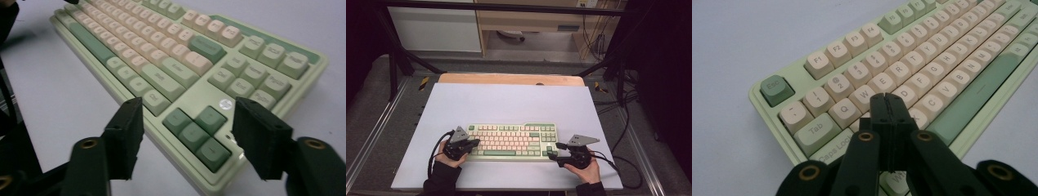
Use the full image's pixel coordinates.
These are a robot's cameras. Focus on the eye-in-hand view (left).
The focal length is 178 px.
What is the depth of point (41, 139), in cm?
18.4
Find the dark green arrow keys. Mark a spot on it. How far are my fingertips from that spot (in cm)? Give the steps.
Where the fingertips would meet: at (186, 108), depth ≈ 11.2 cm
Dark green arrow keys: at (196, 131), depth ≈ 13.2 cm
Ahead = object depth - fingertip depth = 13.2 - 11.2 = 2.0 cm
Right of the fingertips ≈ 0.9 cm
Down from the fingertips ≈ 1.8 cm
Straight-line distance = √(ahead² + right² + down²) = √(2.0² + 0.9² + 1.8²) = 2.8 cm
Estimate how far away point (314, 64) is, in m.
0.149
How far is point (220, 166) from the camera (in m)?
0.121
